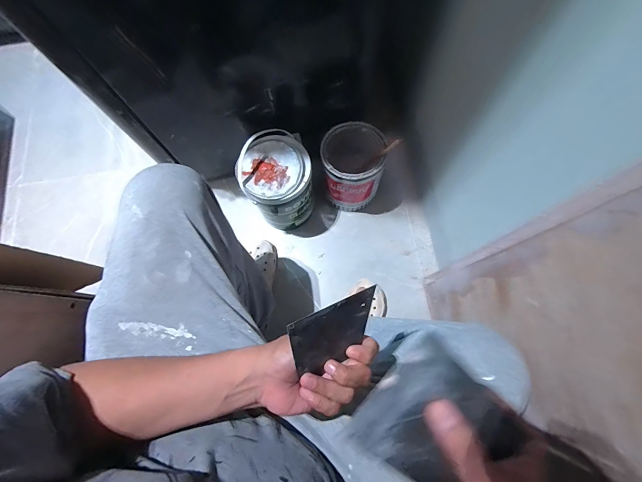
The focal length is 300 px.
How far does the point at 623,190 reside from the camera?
0.262 meters

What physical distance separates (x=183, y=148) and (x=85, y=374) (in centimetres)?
56.5

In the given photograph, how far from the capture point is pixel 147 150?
73.1 cm

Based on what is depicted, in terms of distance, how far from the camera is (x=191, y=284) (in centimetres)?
40.1

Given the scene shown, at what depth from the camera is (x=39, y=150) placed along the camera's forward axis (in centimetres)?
98.5

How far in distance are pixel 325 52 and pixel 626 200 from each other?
2.251ft

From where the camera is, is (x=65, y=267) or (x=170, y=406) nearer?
(x=170, y=406)

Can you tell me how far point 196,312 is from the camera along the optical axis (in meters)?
0.402

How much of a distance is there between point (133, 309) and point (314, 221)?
562 mm

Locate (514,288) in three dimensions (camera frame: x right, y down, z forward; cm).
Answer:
(28.0, 6.8, 43.5)

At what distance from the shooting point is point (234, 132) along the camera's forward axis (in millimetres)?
768

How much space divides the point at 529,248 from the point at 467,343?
0.149 metres

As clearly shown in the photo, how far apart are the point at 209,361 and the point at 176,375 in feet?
0.105

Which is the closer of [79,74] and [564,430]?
[564,430]

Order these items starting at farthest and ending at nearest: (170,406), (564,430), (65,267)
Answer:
1. (65,267)
2. (564,430)
3. (170,406)

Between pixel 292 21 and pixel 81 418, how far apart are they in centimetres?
78.3

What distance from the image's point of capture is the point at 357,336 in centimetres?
32.7

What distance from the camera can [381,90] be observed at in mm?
823

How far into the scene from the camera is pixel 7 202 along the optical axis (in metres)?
0.935

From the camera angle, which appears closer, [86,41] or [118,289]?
[118,289]

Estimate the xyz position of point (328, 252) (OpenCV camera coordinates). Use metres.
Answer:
(0.020, 0.034, 0.865)

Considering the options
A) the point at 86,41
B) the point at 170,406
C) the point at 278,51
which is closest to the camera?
the point at 170,406

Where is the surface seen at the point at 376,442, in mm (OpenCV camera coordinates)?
(42, 151, 227)
